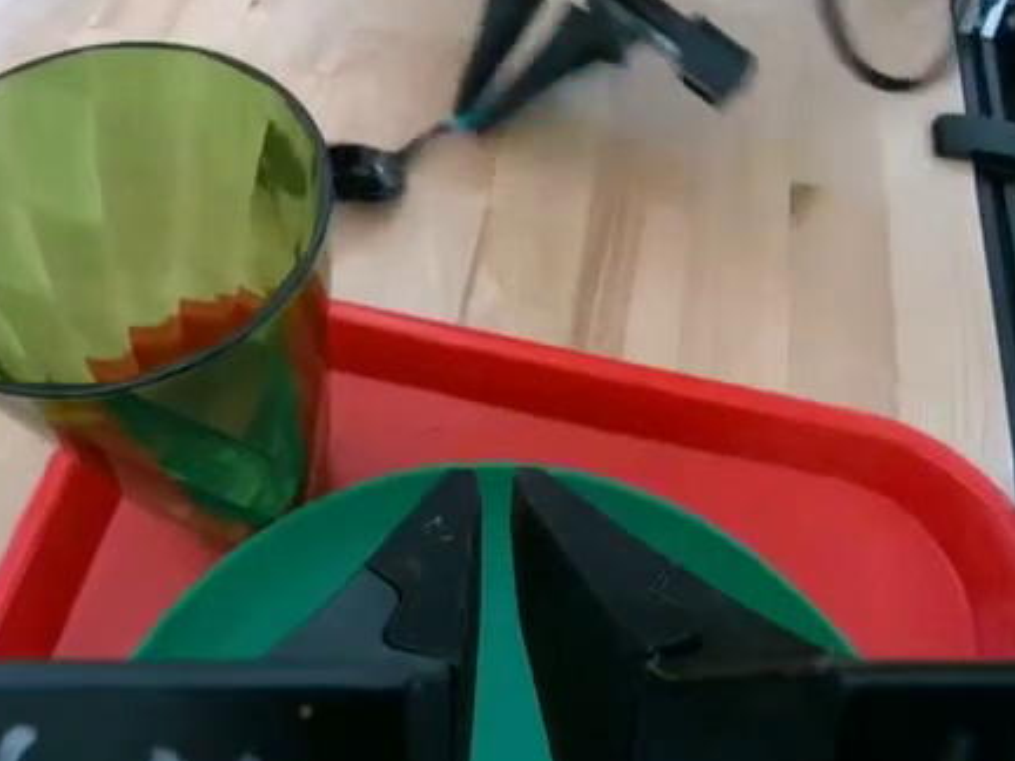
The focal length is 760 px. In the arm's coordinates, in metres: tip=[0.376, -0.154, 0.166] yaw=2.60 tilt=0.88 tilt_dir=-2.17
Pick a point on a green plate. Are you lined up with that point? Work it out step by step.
Green plate: pixel (271, 583)
Going straight down, the gripper lands at: (424, 686)
Offset right in the image ≈ -0.050 m
Offset up in the image ≈ 0.027 m
Image right, in the arm's axes = (cos(yaw), sin(yaw)) = (cos(2.60), sin(2.60)) = (-0.857, 0.516)
Image up, in the arm's axes = (-sin(yaw), cos(yaw)) = (-0.516, -0.857)
Move = offset right * image right + offset up * image up = -0.050 * (-0.857, 0.516) + 0.027 * (-0.516, -0.857) = (0.029, -0.049) m
New position = tip + move = (0.376, -0.154) + (0.029, -0.049) = (0.405, -0.203) m
Length of the move = sqrt(0.029^2 + (-0.049)^2) = 0.057 m
Lined up (within 0.02 m)? 0.057 >= 0.02, so no
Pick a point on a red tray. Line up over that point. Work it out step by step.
Red tray: pixel (872, 515)
Going straight down, the gripper lands at: (424, 686)
Offset right in the image ≈ 0.166 m
Offset up in the image ≈ 0.059 m
Image right, in the arm's axes = (cos(yaw), sin(yaw)) = (cos(2.60), sin(2.60)) = (-0.857, 0.516)
Image up, in the arm's axes = (-sin(yaw), cos(yaw)) = (-0.516, -0.857)
Move = offset right * image right + offset up * image up = 0.166 * (-0.857, 0.516) + 0.059 * (-0.516, -0.857) = (-0.173, 0.035) m
New position = tip + move = (0.376, -0.154) + (-0.173, 0.035) = (0.203, -0.119) m
Length of the move = sqrt((-0.173)^2 + 0.035^2) = 0.177 m
Lined up before the move (within 0.02 m)? 0.177 >= 0.02, so no
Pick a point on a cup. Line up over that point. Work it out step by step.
Cup: pixel (99, 266)
Going straight down, the gripper lands at: (424, 686)
Offset right in the image ≈ -0.093 m
Offset up in the image ≈ 0.088 m
Image right, in the arm's axes = (cos(yaw), sin(yaw)) = (cos(2.60), sin(2.60)) = (-0.857, 0.516)
Image up, in the arm's axes = (-sin(yaw), cos(yaw)) = (-0.516, -0.857)
Move = offset right * image right + offset up * image up = -0.093 * (-0.857, 0.516) + 0.088 * (-0.516, -0.857) = (0.034, -0.123) m
New position = tip + move = (0.376, -0.154) + (0.034, -0.123) = (0.410, -0.277) m
Length of the move = sqrt(0.034^2 + (-0.123)^2) = 0.128 m
Lined up before the move (within 0.02 m)? 0.128 >= 0.02, so no
